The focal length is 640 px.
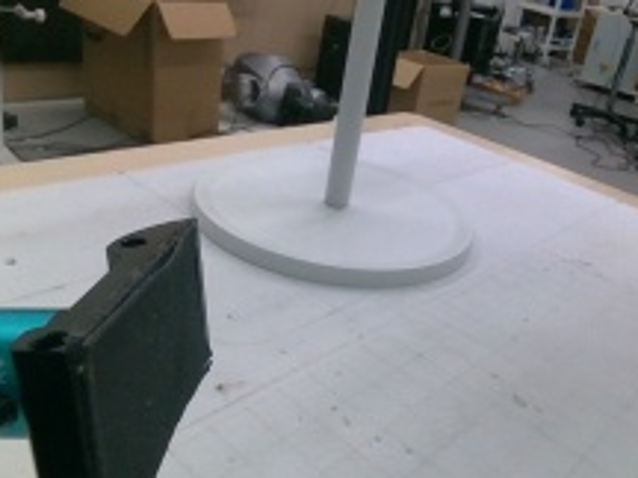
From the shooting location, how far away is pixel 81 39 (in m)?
2.46

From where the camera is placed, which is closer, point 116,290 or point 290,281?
point 116,290

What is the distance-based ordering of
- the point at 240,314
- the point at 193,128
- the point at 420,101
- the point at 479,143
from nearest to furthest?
the point at 240,314 < the point at 479,143 < the point at 193,128 < the point at 420,101

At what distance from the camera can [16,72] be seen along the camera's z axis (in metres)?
2.35

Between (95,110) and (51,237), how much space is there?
2.23 metres

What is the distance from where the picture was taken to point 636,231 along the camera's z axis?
0.56m

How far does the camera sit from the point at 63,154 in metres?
2.12

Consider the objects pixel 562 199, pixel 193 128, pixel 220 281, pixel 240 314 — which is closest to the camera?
pixel 240 314

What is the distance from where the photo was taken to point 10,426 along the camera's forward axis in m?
0.07

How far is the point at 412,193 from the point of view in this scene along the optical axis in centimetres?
52.2

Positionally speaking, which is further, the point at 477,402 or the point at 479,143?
the point at 479,143

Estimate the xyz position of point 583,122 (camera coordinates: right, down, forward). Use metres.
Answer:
(1.583, -0.698, 3.678)

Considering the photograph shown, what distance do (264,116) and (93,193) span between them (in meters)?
2.21

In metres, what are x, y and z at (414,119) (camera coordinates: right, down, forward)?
(0.129, -0.159, 0.840)

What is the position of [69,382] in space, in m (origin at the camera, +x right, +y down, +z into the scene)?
(-0.024, 0.014, 0.065)

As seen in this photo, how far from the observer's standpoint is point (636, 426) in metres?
0.30

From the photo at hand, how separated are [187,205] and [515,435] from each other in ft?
0.92

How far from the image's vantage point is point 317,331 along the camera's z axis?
0.34 meters

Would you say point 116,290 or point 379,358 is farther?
point 379,358

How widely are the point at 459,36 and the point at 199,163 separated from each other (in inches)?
127.89

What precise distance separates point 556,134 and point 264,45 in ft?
5.22

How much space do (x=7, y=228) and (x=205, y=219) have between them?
0.12m

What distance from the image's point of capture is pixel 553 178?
67.4 cm
